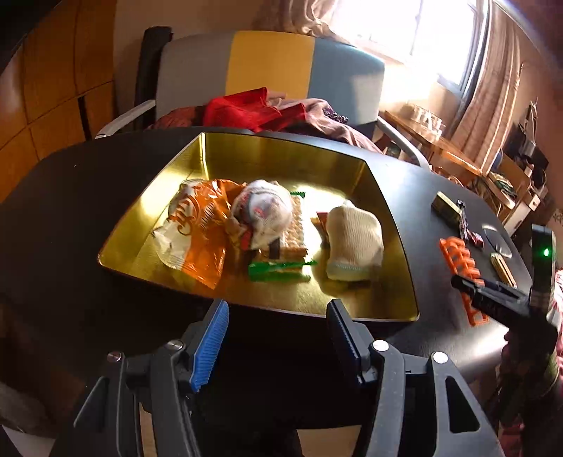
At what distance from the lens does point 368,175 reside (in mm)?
296

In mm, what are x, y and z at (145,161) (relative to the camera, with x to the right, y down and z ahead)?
(-261, -166, 348)

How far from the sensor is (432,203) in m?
0.379

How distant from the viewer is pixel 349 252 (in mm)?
189

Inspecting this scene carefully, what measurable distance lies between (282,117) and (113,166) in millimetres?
515

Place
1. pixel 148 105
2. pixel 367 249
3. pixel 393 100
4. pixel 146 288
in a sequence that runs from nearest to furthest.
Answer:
pixel 146 288 < pixel 367 249 < pixel 148 105 < pixel 393 100

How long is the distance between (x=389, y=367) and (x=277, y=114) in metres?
0.721

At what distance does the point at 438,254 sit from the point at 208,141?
42.0cm

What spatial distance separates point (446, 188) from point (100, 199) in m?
0.814

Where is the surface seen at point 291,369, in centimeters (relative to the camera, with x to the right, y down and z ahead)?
(1.2, 10.6, 16.3)

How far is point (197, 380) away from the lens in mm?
66

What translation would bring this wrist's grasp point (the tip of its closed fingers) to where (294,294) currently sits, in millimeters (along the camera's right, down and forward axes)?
(17, 12, 71)

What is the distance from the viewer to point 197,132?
0.449 meters

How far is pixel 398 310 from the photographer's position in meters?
0.173

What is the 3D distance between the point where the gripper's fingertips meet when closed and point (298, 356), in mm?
77

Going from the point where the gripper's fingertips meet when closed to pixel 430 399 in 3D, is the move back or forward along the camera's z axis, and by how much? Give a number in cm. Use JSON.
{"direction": "back", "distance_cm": 8.4}

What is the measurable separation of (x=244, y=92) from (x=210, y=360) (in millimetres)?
958

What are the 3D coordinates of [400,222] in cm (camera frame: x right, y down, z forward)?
(20.5, -3.8, 31.5)

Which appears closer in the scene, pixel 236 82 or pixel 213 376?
pixel 213 376

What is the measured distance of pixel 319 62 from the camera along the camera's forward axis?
0.710m

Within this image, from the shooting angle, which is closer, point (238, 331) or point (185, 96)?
point (238, 331)

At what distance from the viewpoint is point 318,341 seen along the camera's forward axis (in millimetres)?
180

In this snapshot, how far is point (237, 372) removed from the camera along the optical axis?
0.156 metres

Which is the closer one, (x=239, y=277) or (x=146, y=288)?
(x=146, y=288)

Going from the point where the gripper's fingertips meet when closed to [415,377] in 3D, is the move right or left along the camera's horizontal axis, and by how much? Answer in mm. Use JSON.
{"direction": "right", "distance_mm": 54}

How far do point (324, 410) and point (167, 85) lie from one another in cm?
125.1

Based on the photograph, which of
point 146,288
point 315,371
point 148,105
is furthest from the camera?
point 148,105
